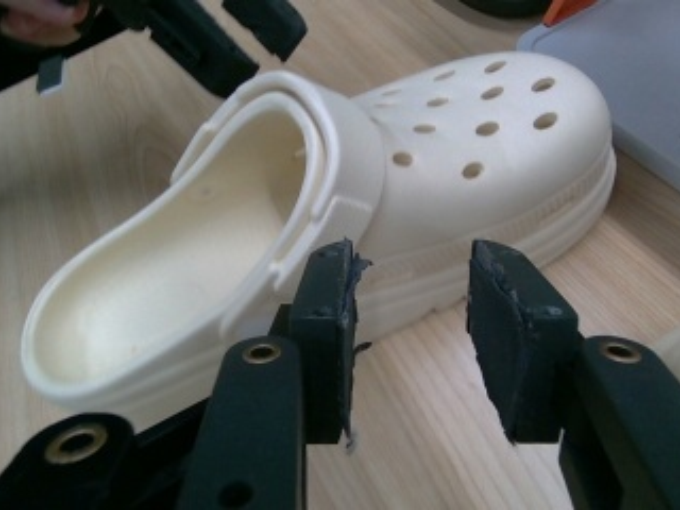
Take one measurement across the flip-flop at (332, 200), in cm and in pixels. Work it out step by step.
Physical size ≈ 24.3 cm
Edge pixels: (31, 314), (601, 99)
Size in pixels = sqrt((601 - 31)^2 + (314 - 99)^2) = 609 px
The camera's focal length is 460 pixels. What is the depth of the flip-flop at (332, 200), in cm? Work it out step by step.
Distance from the camera = focal length * physical size / size in pixels = 460 * 24.3 / 609 = 18.4 cm
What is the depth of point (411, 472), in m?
0.176
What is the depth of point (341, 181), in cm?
13.5
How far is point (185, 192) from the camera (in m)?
0.199
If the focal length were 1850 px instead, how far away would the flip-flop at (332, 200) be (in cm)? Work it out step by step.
Distance from the camera = focal length * physical size / size in pixels = 1850 * 24.3 / 609 = 73.8 cm
